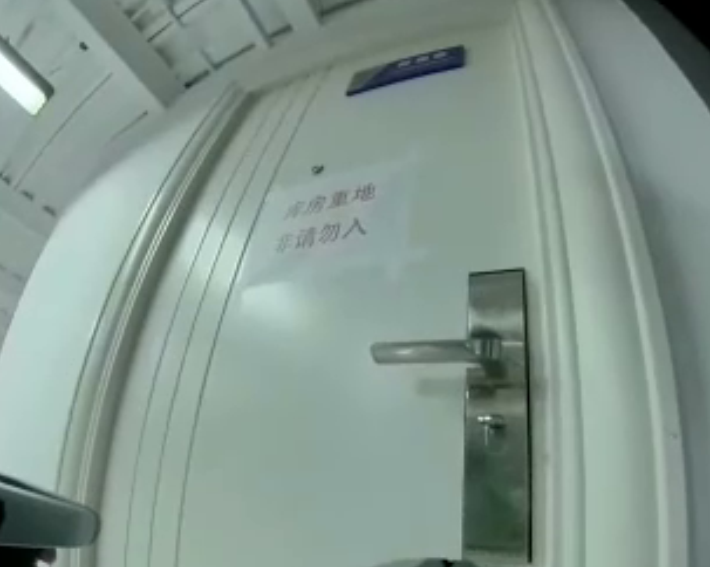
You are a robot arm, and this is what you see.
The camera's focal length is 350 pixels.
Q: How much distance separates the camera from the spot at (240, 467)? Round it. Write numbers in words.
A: Forty-six centimetres.
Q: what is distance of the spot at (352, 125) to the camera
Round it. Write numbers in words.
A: Eighty centimetres.
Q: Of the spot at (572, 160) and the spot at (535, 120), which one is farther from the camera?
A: The spot at (535, 120).
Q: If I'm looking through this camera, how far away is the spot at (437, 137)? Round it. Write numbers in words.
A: Sixty-three centimetres.
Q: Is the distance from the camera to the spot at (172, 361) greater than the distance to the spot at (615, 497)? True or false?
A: True.
